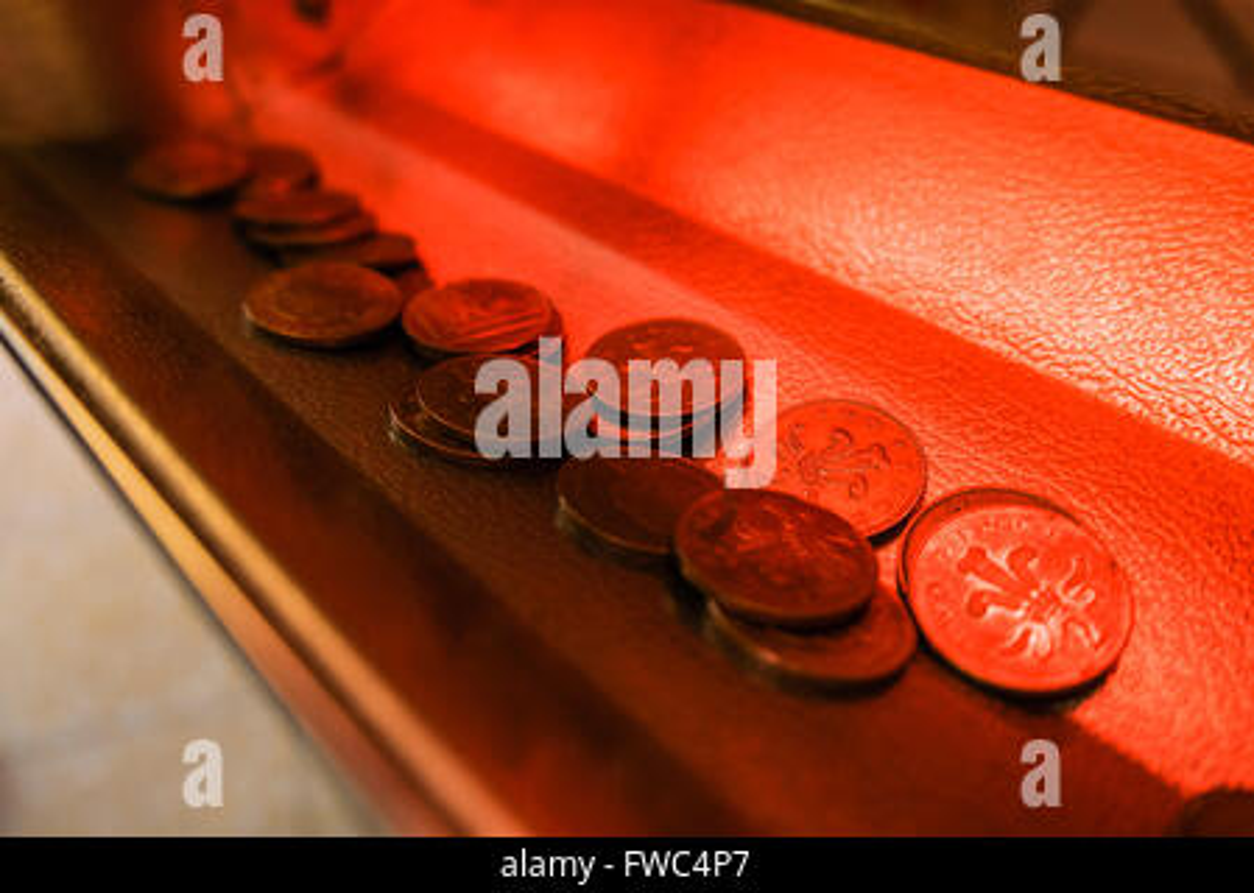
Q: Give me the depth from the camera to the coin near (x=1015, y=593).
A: approx. 13.6 cm
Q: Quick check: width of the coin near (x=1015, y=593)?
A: approx. 2.6 cm
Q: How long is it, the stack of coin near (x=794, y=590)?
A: approx. 2.7 cm
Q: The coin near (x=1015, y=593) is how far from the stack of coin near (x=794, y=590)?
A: approx. 2.5 cm
